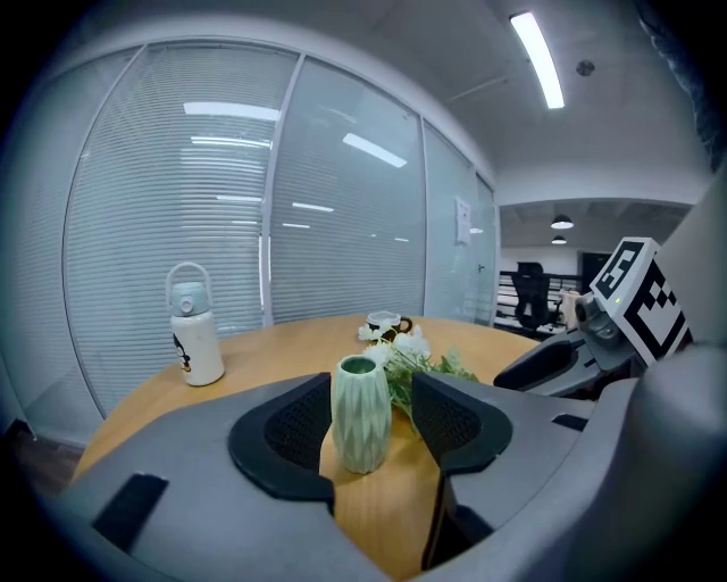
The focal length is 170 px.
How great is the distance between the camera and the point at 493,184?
2.09m

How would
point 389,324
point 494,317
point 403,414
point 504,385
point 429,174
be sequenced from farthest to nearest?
point 494,317 > point 429,174 > point 389,324 > point 403,414 > point 504,385

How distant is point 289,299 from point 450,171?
1.79 meters

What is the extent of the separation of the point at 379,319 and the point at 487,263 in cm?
234.4

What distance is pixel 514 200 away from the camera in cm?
202.9

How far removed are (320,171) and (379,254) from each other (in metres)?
0.55

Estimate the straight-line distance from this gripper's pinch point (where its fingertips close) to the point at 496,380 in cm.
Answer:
16.3

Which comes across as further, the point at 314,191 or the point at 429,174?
the point at 429,174

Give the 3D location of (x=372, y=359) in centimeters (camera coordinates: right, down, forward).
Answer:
(0.4, 5.9, 14.0)

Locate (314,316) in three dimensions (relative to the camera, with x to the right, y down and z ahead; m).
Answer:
(-0.259, 0.129, 0.815)

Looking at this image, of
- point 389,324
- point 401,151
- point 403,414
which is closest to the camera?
point 403,414

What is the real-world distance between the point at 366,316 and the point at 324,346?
33.8 cm

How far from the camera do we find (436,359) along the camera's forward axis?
1.202 ft

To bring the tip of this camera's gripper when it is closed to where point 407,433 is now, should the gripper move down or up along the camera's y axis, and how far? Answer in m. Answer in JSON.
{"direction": "down", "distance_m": 0.127}

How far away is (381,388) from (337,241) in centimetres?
80.4

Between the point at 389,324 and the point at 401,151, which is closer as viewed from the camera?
the point at 389,324

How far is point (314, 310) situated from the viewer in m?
0.81

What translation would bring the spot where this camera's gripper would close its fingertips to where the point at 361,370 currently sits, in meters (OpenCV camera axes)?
(-0.012, 0.016, 0.032)

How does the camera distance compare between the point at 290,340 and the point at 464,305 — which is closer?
the point at 290,340

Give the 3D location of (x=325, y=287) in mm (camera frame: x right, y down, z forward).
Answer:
(-205, -17, 834)

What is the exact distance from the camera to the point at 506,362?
0.32 meters

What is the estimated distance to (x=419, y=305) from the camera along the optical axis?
126.8cm

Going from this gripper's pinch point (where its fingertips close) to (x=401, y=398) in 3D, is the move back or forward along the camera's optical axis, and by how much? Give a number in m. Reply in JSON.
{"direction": "forward", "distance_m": 0.096}

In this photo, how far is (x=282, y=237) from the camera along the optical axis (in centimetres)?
69.0

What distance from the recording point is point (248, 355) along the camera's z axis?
353mm

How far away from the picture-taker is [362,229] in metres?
0.92

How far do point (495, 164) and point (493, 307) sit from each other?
8.133ft
